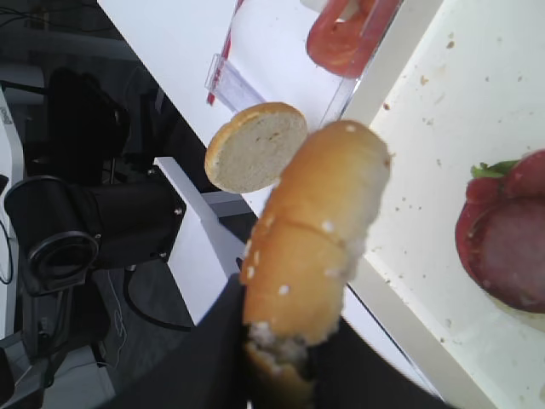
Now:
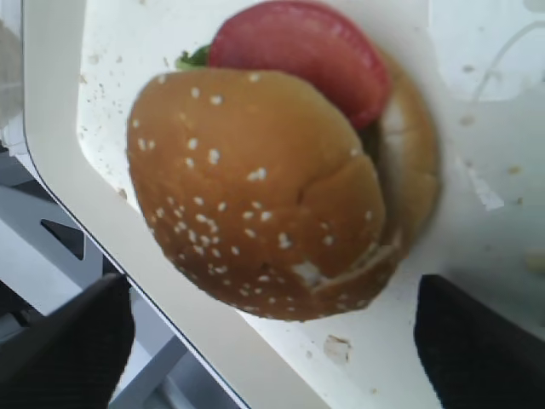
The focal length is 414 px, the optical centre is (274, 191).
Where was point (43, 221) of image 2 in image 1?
[238, 261]
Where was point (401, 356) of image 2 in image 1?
out of view
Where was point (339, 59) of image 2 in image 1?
out of view
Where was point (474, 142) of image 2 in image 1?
out of view
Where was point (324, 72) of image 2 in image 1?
out of view
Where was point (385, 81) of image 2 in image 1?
out of view
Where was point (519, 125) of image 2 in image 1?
out of view
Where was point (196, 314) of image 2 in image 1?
[419, 348]
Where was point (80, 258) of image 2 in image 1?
hidden
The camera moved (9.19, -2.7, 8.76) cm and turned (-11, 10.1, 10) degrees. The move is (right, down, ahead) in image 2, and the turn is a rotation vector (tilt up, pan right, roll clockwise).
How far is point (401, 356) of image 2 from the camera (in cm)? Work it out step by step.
Match in image 1: out of view, so can't triangulate
Depth by eye ≈ 15.4 cm
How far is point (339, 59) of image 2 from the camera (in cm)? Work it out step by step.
Match in image 1: out of view, so can't triangulate
Depth by eye ≈ 10.3 cm
